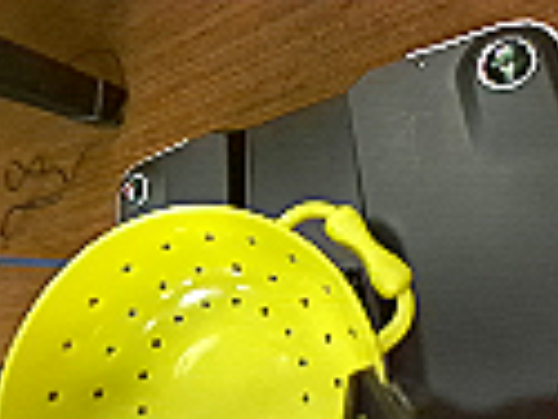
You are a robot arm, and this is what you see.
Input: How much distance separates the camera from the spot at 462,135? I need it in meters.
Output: 0.404 m or so.
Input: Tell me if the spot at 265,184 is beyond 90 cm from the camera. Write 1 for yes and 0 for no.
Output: 0
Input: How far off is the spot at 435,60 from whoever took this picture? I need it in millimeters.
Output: 435 mm from the camera.
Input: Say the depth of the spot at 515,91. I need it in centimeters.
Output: I'd estimate 38.2 cm.
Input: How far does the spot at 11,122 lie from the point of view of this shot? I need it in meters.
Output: Maybe 1.189 m.
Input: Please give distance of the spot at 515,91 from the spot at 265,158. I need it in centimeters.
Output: Straight line: 34.6 cm.
